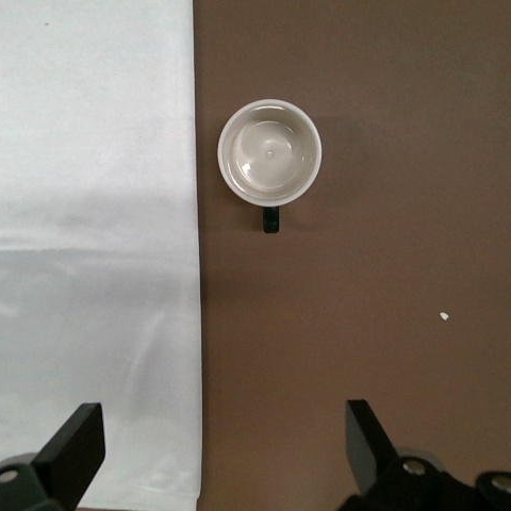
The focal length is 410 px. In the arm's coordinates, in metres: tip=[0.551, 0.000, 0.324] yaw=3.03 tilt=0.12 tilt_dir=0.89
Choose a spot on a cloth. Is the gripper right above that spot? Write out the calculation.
Cloth: at (54, 297)
Going straight down, the gripper lands at: (259, 247)
Gap right in the image: about -0.255 m
Gap up in the image: about -0.063 m
Image right, in the arm's axes = (cos(yaw), sin(yaw)) = (cos(3.03), sin(3.03)) = (-0.994, 0.111)
Image up, in the arm's axes = (-sin(yaw), cos(yaw)) = (-0.111, -0.994)
Move = gap right * image right + gap up * image up = -0.255 * (-0.994, 0.111) + (-0.063) * (-0.111, -0.994) = (0.260, 0.034) m
Goal = tip + move = (0.551, 0.000) + (0.260, 0.034) = (0.811, 0.034) m
Distance to move = sqrt(0.260^2 + 0.034^2) = 0.262 m
Lined up (within 0.02 m)? 0.262 >= 0.02, so no
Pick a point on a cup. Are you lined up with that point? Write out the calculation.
Cup: at (269, 143)
Going straight down, the gripper lands at: (259, 247)
Gap right in the image: about 0.013 m
Gap up in the image: about 0.117 m
Image right, in the arm's axes = (cos(yaw), sin(yaw)) = (cos(3.03), sin(3.03)) = (-0.994, 0.111)
Image up, in the arm's axes = (-sin(yaw), cos(yaw)) = (-0.111, -0.994)
Move = gap right * image right + gap up * image up = 0.013 * (-0.994, 0.111) + 0.117 * (-0.111, -0.994) = (-0.026, -0.115) m
Goal = tip + move = (0.551, 0.000) + (-0.026, -0.115) = (0.525, -0.115) m
Distance to move = sqrt((-0.026)^2 + (-0.115)^2) = 0.118 m
Lined up (within 0.02 m)? 0.118 >= 0.02, so no
